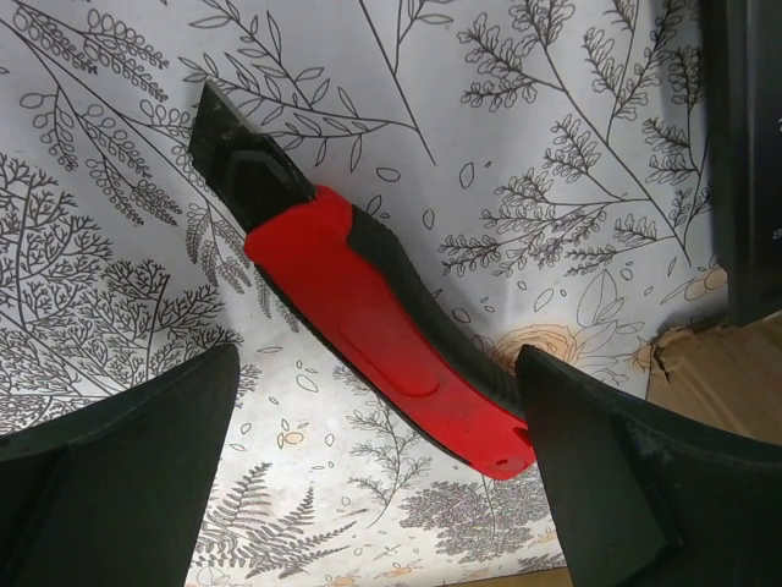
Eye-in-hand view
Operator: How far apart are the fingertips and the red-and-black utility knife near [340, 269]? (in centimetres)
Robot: 4.3 cm.
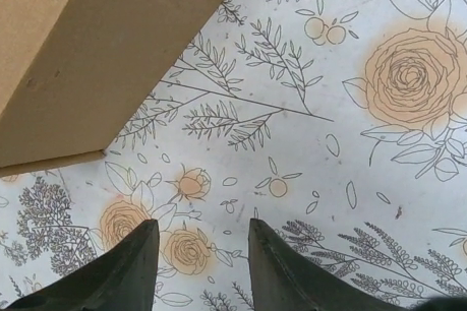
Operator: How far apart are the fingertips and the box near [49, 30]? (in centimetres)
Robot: 8.6 cm.
